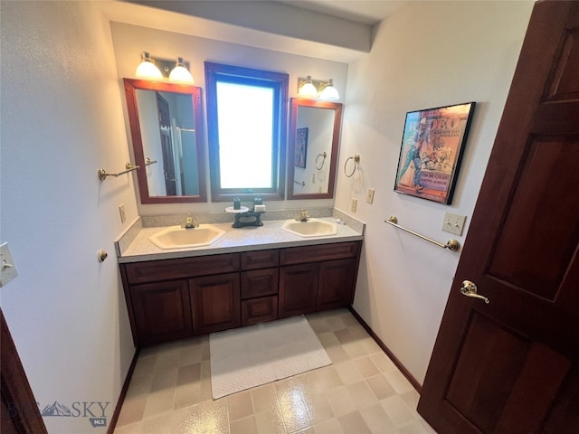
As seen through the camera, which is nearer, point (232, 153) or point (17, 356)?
point (17, 356)

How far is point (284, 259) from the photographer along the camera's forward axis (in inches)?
75.2

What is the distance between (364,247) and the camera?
208 cm

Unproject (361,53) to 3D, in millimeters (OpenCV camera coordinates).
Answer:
(584, -1325, 1865)

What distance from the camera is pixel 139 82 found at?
1710 millimetres

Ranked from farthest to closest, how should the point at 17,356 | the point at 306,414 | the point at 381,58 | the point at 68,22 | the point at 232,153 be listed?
1. the point at 232,153
2. the point at 381,58
3. the point at 306,414
4. the point at 68,22
5. the point at 17,356

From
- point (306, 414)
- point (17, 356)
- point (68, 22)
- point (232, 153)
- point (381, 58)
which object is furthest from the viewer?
point (232, 153)

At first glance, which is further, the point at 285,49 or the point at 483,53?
the point at 285,49

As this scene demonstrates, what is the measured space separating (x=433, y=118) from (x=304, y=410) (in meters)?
1.93

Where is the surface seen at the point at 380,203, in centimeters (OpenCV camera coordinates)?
(72, -10, 182)

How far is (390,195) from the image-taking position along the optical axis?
1.71 metres

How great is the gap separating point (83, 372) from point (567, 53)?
7.38 feet

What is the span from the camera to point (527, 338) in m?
0.92

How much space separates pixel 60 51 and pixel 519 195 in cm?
199

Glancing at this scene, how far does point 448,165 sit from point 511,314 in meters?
0.76

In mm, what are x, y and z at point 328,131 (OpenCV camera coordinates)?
(390, -847, 2277)

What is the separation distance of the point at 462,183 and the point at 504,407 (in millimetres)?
1036

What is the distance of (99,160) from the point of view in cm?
131

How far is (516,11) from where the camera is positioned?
38.2 inches

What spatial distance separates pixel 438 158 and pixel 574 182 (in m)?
0.61

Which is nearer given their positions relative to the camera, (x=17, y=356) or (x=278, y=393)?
(x=17, y=356)

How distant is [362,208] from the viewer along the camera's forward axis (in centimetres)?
205

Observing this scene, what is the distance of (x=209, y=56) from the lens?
1.80 meters
